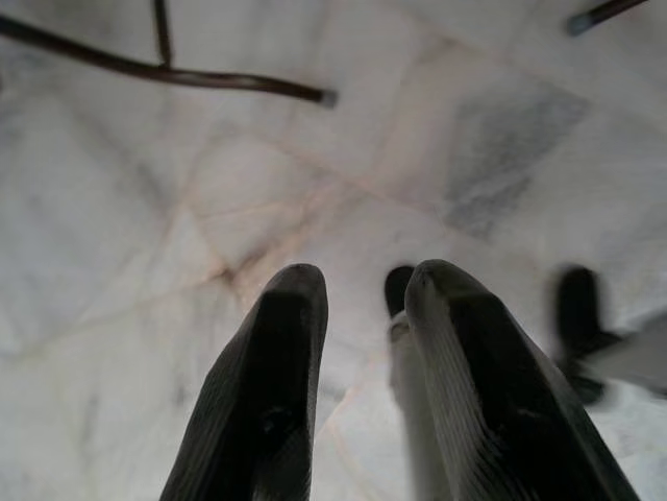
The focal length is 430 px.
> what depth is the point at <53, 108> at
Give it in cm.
Roughly 82.1 cm from the viewpoint.
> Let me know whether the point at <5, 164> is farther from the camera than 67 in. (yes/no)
No
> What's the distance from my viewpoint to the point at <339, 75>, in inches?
25.8 in.
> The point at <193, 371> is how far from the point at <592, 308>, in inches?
I'd say 24.0 in.
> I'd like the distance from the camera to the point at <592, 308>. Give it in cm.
The depth is 61.1 cm.
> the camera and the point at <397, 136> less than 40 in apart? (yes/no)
Yes
